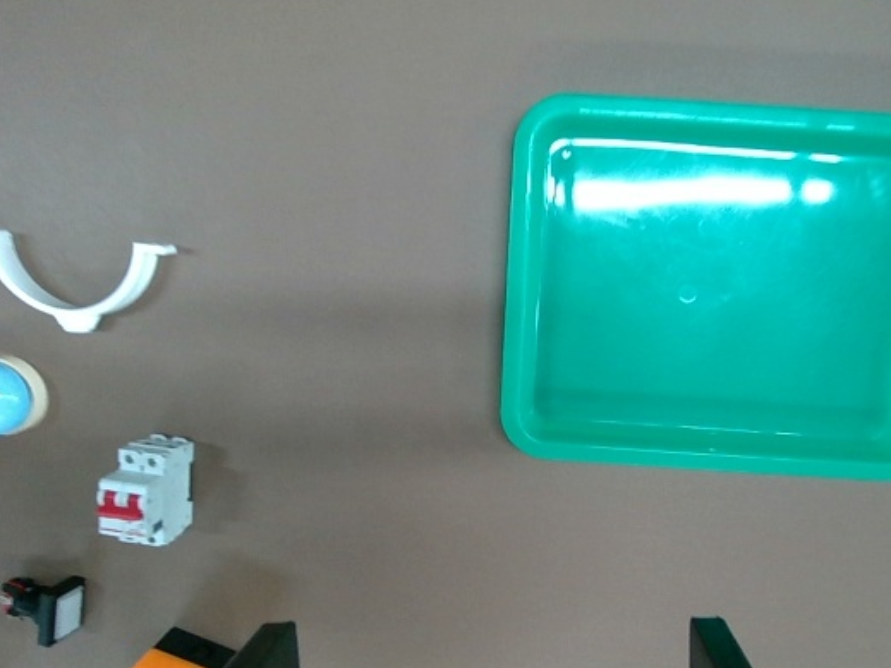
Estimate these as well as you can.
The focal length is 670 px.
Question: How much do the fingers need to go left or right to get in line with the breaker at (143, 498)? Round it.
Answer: left 28 cm

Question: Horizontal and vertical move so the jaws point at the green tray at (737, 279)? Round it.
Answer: right 16 cm and up 10 cm

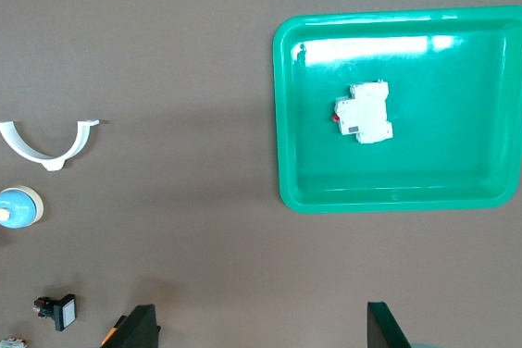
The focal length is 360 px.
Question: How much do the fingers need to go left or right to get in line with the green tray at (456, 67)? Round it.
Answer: right 24 cm

